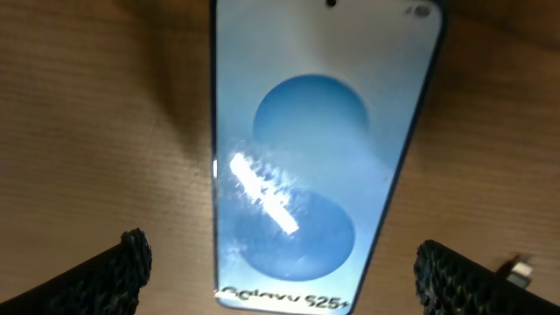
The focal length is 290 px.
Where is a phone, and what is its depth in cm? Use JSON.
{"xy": [324, 62], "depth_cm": 9.5}
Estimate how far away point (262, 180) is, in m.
0.117
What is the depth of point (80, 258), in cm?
15.3
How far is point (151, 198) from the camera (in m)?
0.133
